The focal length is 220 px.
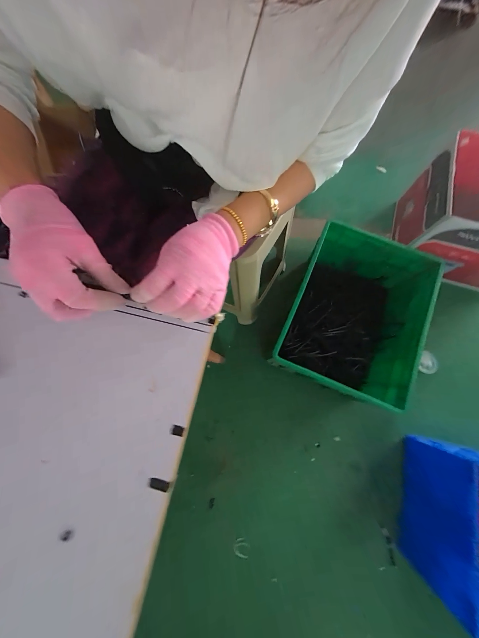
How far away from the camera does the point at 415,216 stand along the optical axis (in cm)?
90.5

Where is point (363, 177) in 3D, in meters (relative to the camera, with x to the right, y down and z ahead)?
(0.748, -0.856, 1.330)

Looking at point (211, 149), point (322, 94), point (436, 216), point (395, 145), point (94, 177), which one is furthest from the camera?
point (395, 145)

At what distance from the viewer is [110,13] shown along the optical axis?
0.174 metres

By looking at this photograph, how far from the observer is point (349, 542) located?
778 mm

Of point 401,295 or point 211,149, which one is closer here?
point 211,149

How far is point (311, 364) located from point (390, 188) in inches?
42.66

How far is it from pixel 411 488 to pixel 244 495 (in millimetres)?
660

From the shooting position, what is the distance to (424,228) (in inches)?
32.77

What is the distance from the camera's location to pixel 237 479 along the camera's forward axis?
1026 mm

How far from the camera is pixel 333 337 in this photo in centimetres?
85.1

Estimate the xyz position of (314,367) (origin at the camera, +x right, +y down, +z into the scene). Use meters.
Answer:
(0.286, 0.184, 0.839)

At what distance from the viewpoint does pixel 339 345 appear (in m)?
0.838

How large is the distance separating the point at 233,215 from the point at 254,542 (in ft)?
4.083

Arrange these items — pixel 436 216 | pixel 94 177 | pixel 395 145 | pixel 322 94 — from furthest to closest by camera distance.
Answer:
pixel 395 145
pixel 436 216
pixel 94 177
pixel 322 94

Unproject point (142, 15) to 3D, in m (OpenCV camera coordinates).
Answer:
(-0.074, -0.231, 0.167)

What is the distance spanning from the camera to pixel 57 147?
340 mm

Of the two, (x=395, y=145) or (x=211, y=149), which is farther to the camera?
(x=395, y=145)

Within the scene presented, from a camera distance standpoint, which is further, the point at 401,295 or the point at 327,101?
the point at 401,295

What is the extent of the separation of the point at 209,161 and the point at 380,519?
3.687ft

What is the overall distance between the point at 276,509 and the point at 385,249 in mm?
1139

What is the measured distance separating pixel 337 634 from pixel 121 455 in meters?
0.957

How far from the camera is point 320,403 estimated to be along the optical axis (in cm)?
95.2
